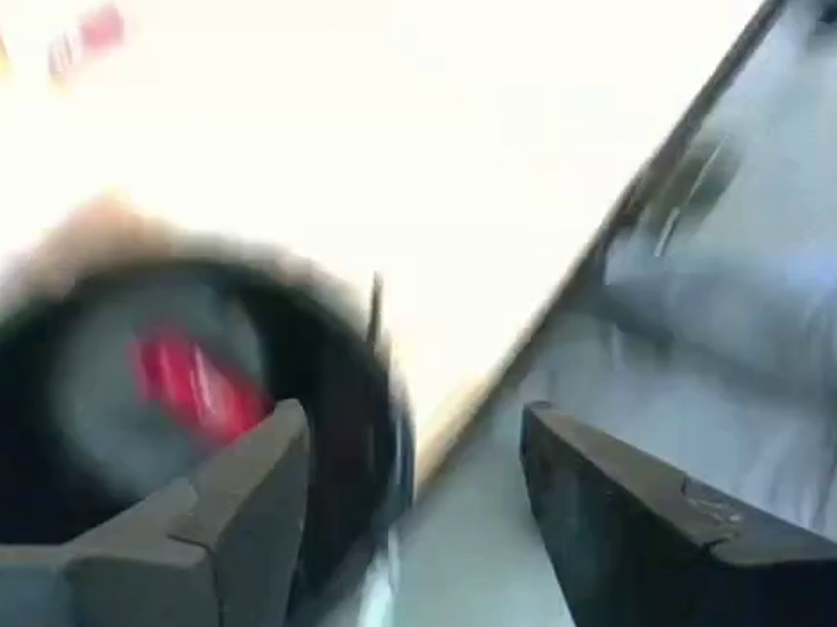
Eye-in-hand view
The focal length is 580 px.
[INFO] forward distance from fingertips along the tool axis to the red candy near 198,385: 143mm
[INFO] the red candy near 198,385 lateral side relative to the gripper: Left
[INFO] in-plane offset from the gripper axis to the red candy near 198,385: Left 87mm, down 60mm
